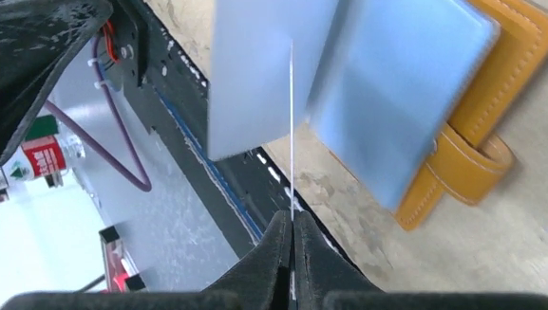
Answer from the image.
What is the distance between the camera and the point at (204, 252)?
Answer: 0.41 m
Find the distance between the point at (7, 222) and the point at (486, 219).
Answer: 3.21 m
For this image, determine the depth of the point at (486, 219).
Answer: 0.15 m
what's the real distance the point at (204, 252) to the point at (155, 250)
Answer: 0.19 m
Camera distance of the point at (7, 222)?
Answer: 2.76 m
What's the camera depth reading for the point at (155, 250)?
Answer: 0.57 m
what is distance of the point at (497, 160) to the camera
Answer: 0.14 m
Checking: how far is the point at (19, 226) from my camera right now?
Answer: 2.76 m
